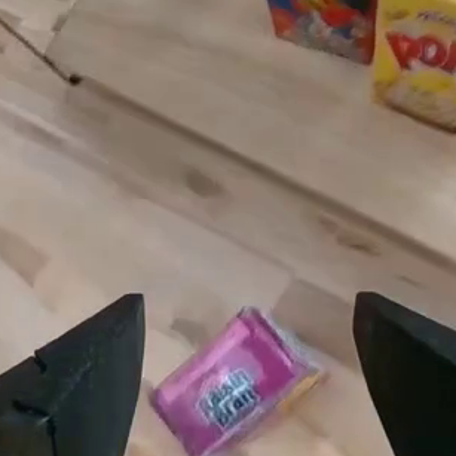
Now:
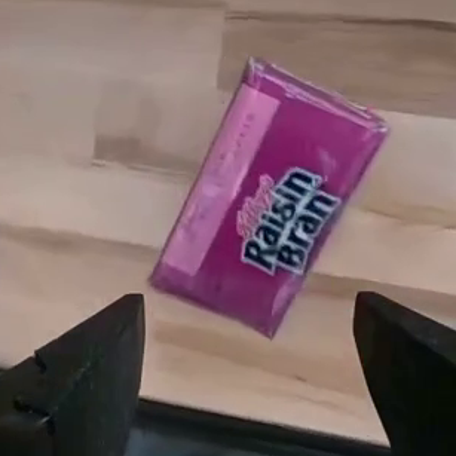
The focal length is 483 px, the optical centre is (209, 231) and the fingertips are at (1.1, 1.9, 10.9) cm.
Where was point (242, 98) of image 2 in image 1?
[233, 323]
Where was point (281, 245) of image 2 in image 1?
[218, 408]
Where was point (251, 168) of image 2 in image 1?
[221, 359]
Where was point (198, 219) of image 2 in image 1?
[185, 374]
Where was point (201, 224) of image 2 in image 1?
[185, 377]
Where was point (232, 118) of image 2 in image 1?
[225, 331]
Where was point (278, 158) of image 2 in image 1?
[236, 360]
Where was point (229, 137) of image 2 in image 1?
[219, 339]
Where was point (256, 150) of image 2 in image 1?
[227, 351]
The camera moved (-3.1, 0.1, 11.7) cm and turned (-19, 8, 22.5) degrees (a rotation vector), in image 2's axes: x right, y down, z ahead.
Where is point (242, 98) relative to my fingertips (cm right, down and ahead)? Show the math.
Match in image 1: (233, 323)
Lens distortion: small
Without the rotation = (233, 323) rotated by (19, -8, -22.5) degrees = (169, 162)
Disparity in x = 169 - 242 = -73 px
Pixels from centre = 169 - 209 = -40 px
Depth = (focal length * move right - pixels from centre * move ahead) / disparity = (483 * (-3.1) - (-40) * 11.7) / (-73) = (-1497.3 - (-468)) / (-73) = -1029.3 / (-73) = 14.1 cm
Right of the camera = (x - centre x) * depth / focal length = (242 - 209) * 14.1 / 483 = 1.0 cm
Down from the camera = (y - centre y) * depth / focal length = (98 - 231) * 14.1 / 483 = -3.9 cm
From the fingertips = (right, down, depth) - fingertips = (1.0, -3.9, 14.1) - (1.1, 1.9, 10.9) = (-0.1, -5.8, 3.2) cm
If I closed now, would that point be between the fingertips? no
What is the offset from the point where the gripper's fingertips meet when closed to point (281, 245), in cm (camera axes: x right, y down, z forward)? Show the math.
Match in image 1: (218, 408)
Lens distortion: small
Without the rotation = (218, 408) rotated by (19, -8, -22.5) degrees = (186, 241)
Disparity in x = 186 - 281 = -95 px
Pixels from centre = 186 - 209 = -23 px
Depth = (focal length * move right - pixels from centre * move ahead) / disparity = (483 * (-3.1) - (-23) * 11.7) / (-95) = (-1497.3 - (-269.1)) / (-95) = -1228.2 / (-95) = 12.9 cm
Right of the camera = (x - centre x) * depth / focal length = (281 - 209) * 12.9 / 483 = 1.9 cm
Down from the camera = (y - centre y) * depth / focal length = (245 - 231) * 12.9 / 483 = 0.4 cm
From the fingertips = (right, down, depth) - fingertips = (1.9, 0.4, 12.9) - (1.1, 1.9, 10.9) = (0.8, -1.5, 2.0) cm
If I closed now, would that point be between the fingertips? no
